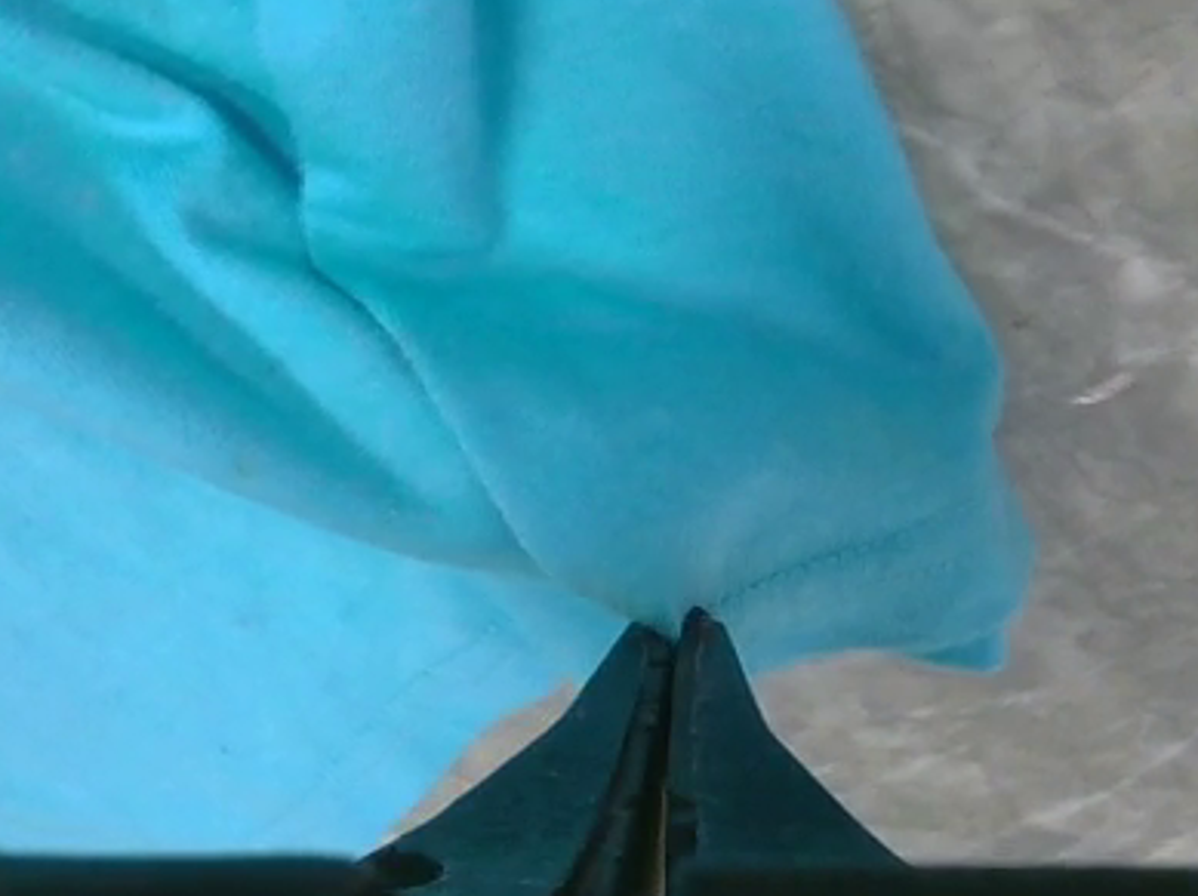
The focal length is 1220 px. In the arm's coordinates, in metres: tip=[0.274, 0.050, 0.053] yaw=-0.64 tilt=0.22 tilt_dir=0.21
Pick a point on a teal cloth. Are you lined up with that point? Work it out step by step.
Teal cloth: at (321, 250)
Where the gripper would land: (668, 585)
Error right in the picture: about -0.038 m
Error up in the picture: about 0.040 m
Picture right, in the arm's axes = (cos(yaw), sin(yaw)) = (cos(-0.64), sin(-0.64)) = (0.802, -0.597)
Picture up, in the arm's axes = (-sin(yaw), cos(yaw)) = (0.597, 0.802)
Move = error right * picture right + error up * picture up = -0.038 * (0.802, -0.597) + 0.040 * (0.597, 0.802) = (-0.007, 0.055) m
Target = tip + move = (0.274, 0.050) + (-0.007, 0.055) = (0.267, 0.105) m
Distance to move = sqrt((-0.007)^2 + 0.055^2) = 0.055 m
Lined up (within 0.02 m)? 0.055 >= 0.02, so no
